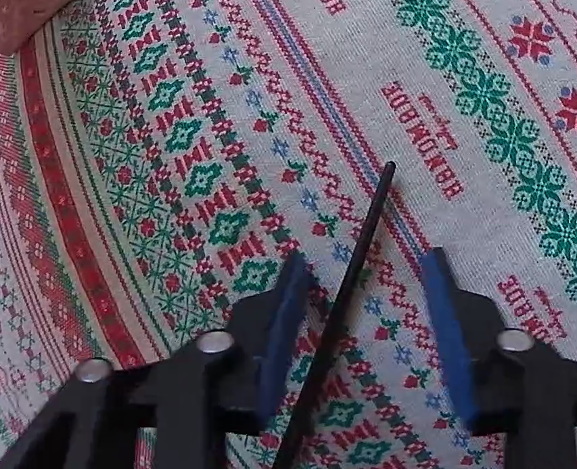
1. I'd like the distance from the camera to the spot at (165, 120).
Estimated at 14.3cm.
